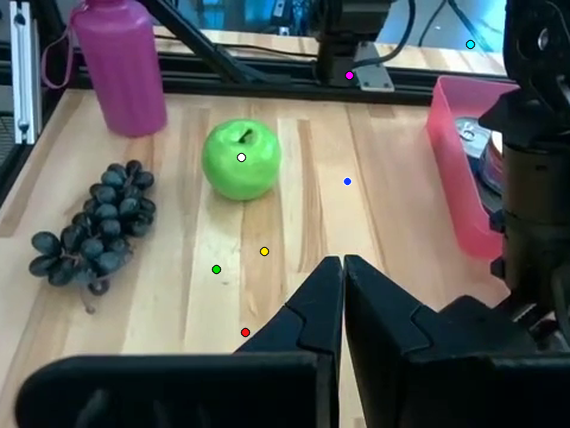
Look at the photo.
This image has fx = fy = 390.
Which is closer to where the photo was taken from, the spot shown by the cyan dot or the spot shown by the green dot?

Closer: the spot shown by the green dot

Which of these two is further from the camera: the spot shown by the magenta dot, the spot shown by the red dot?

The spot shown by the magenta dot lies farther out.

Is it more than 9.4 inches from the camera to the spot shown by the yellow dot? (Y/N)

Y

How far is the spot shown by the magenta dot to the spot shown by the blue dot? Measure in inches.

~6.7 inches

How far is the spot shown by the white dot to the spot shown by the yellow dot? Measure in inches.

approx 3.7 inches

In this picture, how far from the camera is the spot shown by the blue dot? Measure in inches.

Its depth is about 17.8 inches.

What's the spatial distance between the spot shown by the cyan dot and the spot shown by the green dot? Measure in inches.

roughly 117.7 inches

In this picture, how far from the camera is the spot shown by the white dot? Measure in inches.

Its depth is about 14.6 inches.

